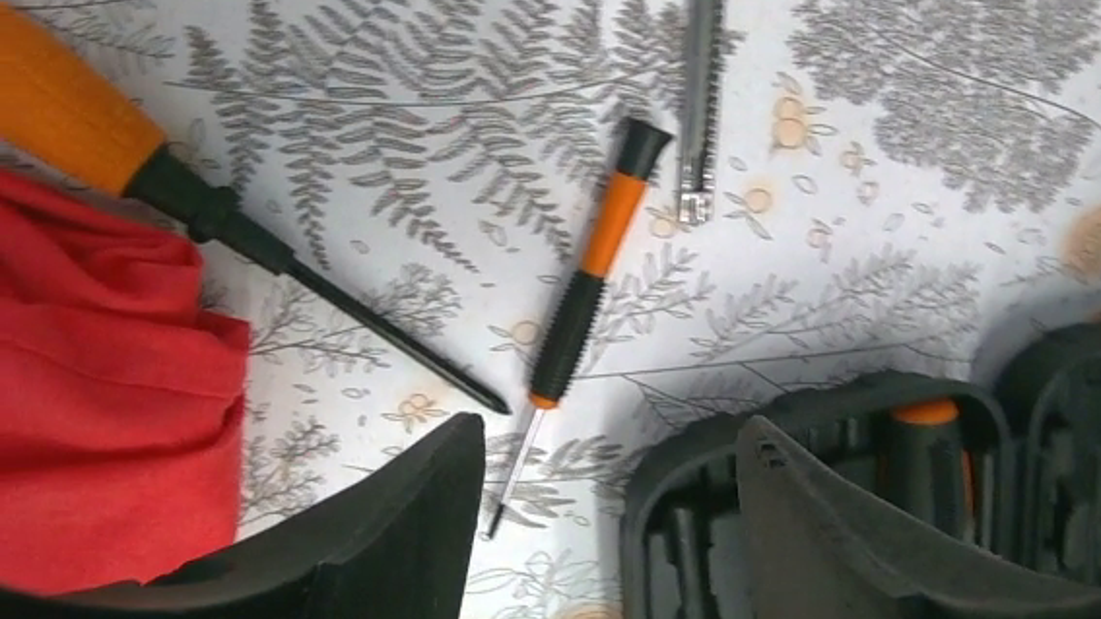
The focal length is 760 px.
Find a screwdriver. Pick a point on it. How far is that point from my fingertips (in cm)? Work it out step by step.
Where the fingertips would meet: pixel (607, 433), depth ~ 14.9 cm
Screwdriver: pixel (564, 346), depth ~ 23.6 cm
Forward = object depth - fingertip depth = 23.6 - 14.9 = 8.7 cm
Right of the fingertips ~ -1.6 cm
Down from the fingertips ~ -1.6 cm
Distance = sqrt(forward**2 + right**2 + down**2) = sqrt(8.7**2 + (-1.6)**2 + (-1.6)**2) = 9.0 cm
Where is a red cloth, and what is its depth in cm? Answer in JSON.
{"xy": [123, 377], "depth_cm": 18.3}
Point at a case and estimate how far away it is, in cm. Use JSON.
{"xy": [1084, 472], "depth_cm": 30.0}
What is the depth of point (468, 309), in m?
0.235
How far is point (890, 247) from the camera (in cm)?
26.8
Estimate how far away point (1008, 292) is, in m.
0.287
